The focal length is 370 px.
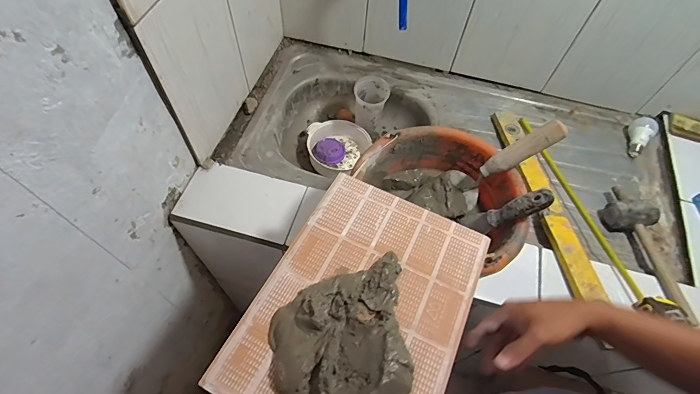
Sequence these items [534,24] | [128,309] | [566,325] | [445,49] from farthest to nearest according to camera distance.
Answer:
[445,49], [534,24], [128,309], [566,325]

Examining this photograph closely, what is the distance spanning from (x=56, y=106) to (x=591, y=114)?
3.822 feet

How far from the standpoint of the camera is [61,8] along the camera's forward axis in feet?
1.489

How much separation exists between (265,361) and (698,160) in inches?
43.63

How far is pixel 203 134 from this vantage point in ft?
2.652

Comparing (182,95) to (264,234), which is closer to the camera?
(182,95)

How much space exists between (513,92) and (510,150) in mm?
521

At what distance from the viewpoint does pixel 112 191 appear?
24.07 inches

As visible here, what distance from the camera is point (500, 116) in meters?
0.974

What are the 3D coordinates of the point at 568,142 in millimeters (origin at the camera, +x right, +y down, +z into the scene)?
(561, -140, 960)

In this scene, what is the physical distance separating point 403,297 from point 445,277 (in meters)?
0.068

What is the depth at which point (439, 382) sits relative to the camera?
1.411 feet

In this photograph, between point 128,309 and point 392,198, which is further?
point 128,309

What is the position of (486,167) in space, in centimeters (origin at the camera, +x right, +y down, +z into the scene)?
(23.0, -5.0, 63.2)

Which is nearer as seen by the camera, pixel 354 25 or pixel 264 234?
pixel 264 234

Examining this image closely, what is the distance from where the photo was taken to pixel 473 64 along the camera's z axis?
1.025 metres

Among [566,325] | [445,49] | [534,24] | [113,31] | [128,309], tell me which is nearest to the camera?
[566,325]

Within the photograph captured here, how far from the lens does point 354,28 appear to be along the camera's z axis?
3.377 ft

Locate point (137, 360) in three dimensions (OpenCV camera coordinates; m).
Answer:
(-0.470, 0.360, 0.826)

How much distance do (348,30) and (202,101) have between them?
48.1 cm

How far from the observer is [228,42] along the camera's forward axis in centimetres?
81.3

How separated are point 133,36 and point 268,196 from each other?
377mm

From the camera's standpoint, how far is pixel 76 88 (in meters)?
0.501
